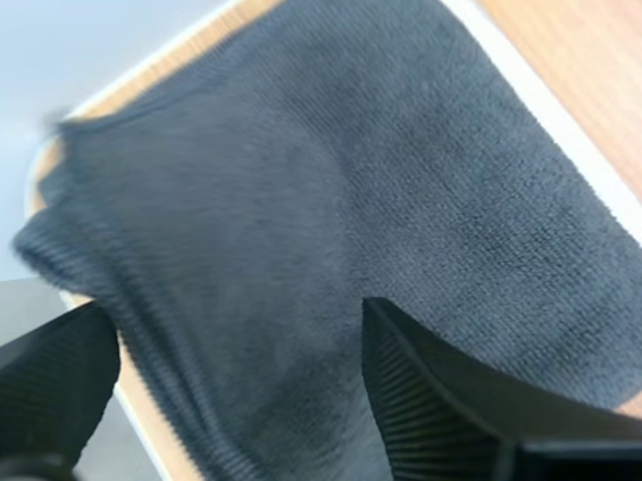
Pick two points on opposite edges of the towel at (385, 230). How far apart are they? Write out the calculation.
Real span ≈ 22.7 cm
Endpoints: (162, 409), (531, 114)
Apparent span = √((531 − 162)² + (409 − 114)²) = 472 px
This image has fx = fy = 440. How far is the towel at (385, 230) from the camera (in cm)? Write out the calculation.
Depth = focal length × real span / apparent span = 440 × 22.7 / 472 = 21.2 cm
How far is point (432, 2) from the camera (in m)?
0.21
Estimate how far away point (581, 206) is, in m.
0.19
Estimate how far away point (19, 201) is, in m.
0.25
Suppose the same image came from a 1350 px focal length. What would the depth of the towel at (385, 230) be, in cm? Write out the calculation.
Depth = focal length × real span / apparent span = 1350 × 22.7 / 472 = 64.9 cm
